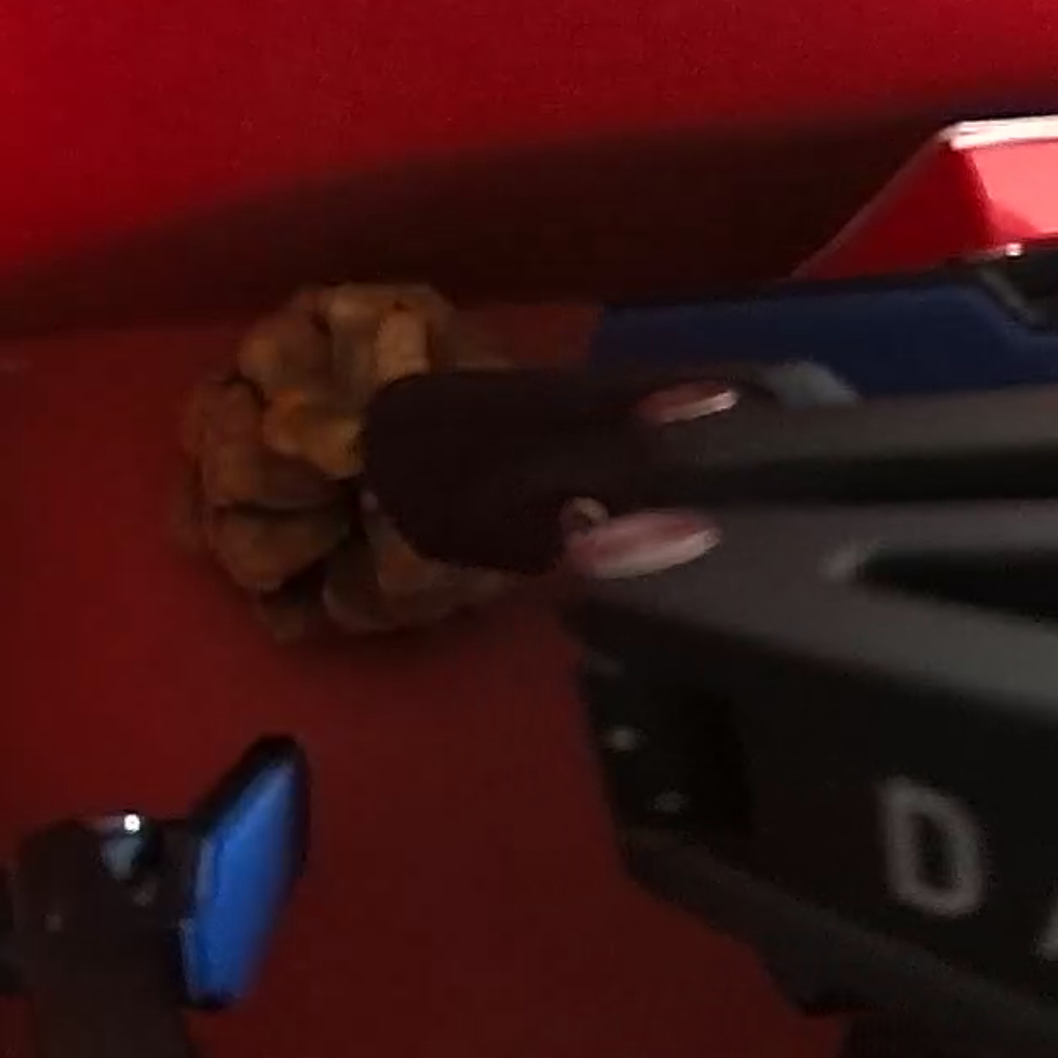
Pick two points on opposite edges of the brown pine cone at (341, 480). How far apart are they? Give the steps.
Physical span ≈ 4.9 cm
Edge pixels: (338, 286), (344, 630)
Span in the image = √((344 − 338)² + (630 − 286)²) = 344 px
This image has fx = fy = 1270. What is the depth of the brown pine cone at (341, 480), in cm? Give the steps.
Distance = focal length × physical span ÷ span in the image = 1270 × 4.9 ÷ 344 = 18.1 cm
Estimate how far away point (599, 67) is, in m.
0.142
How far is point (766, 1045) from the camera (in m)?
0.185
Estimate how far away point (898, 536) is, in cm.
7.0
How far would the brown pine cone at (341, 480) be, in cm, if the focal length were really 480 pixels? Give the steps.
Distance = focal length × physical span ÷ span in the image = 480 × 4.9 ÷ 344 = 6.8 cm
